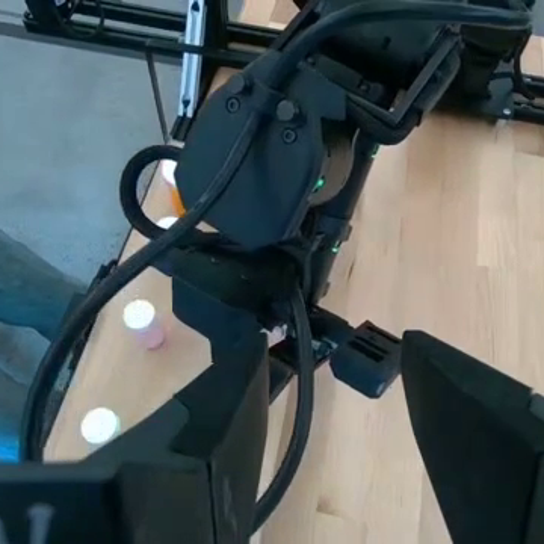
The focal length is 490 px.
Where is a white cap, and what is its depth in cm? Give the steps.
Location: (100, 423)
Opposite edges: (86, 439), (112, 413)
Size in the image = sqrt((112 - 86)^2 + (439 - 413)^2) = 37 px
Real size: about 2.6 cm
Depth = focal length * real size / size in the image = 490 * 2.6 / 37 = 34.4 cm
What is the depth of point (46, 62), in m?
1.855
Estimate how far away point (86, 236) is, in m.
1.507
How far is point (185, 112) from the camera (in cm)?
66.1
